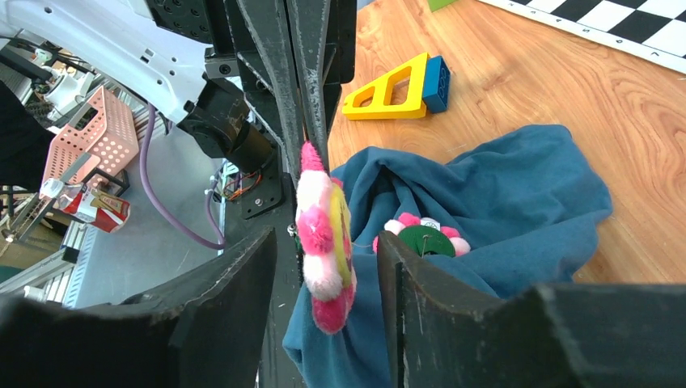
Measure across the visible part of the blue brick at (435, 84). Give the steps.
True span: about 7.0 cm
Edge pixels: (433, 112), (439, 56)
Span in the image = sqrt((439 - 433)^2 + (112 - 56)^2) = 56 px
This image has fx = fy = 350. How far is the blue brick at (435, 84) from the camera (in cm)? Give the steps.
Distance = focal length * true span / span in the image = 350 * 7.0 / 56 = 43.8 cm
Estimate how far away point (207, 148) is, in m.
0.454
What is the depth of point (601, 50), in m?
0.359
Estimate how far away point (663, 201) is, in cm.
27.1
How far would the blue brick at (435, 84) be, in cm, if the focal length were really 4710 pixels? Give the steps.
Distance = focal length * true span / span in the image = 4710 * 7.0 / 56 = 588.8 cm
